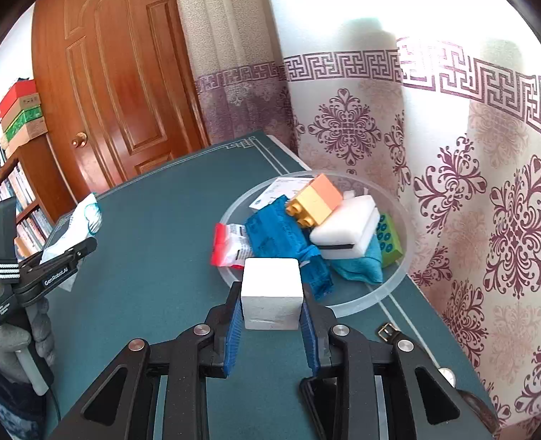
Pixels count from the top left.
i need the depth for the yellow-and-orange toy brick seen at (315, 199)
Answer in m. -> 0.189 meters
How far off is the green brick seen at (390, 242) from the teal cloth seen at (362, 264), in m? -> 0.046 meters
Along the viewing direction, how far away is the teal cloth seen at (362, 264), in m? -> 0.187 meters
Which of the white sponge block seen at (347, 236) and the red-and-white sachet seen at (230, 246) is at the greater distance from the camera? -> the red-and-white sachet
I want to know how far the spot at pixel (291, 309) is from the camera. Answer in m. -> 0.100 meters
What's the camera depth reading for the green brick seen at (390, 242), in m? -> 0.202 meters
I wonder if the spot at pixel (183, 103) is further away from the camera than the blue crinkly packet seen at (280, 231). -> yep
